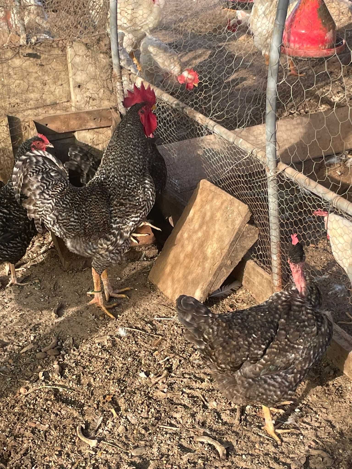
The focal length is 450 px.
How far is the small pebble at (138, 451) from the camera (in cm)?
293.2
